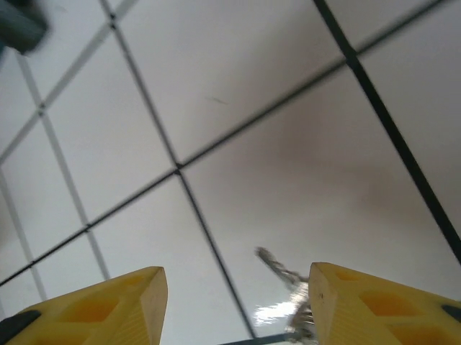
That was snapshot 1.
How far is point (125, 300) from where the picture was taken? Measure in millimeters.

It's 69mm away.

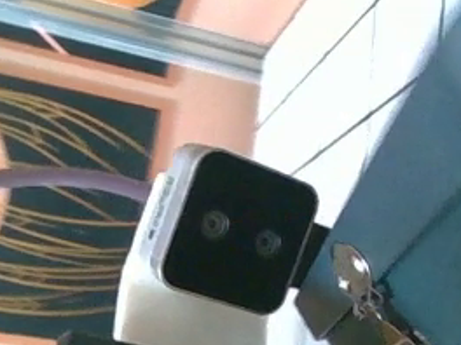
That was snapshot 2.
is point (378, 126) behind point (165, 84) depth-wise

No.

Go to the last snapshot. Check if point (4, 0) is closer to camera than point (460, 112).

No.

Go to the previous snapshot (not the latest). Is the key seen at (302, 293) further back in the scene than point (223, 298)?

No.

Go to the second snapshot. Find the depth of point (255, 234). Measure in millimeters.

It's about 201mm away.

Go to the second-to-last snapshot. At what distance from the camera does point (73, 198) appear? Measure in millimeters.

Roughly 214mm from the viewpoint.

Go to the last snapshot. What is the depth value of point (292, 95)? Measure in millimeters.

It's 729mm away.

